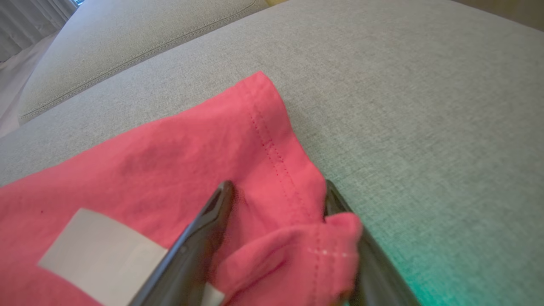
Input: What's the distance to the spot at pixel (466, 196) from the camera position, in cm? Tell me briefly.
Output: I'd estimate 8.5cm.
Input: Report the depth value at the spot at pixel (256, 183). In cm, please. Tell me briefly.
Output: The spot at pixel (256, 183) sits about 10.0cm away.
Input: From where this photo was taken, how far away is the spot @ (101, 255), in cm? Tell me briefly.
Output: The spot @ (101, 255) sits about 8.9cm away.
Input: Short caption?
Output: Gripper at a cloth on upholstery
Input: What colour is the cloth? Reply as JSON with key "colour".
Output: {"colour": "pinkish red"}
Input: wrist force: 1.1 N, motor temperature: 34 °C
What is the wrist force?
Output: The wrist force is 1.1 N.
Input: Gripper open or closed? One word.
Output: Open
